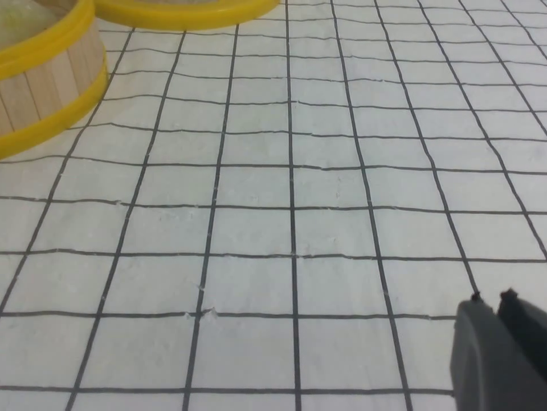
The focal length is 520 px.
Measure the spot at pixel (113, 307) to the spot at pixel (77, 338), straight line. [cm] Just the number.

2

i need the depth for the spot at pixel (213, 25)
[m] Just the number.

0.50

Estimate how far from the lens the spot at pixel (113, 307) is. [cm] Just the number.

26

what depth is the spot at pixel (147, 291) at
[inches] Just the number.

11

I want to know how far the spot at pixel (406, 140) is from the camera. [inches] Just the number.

15

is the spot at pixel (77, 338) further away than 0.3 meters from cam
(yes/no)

no

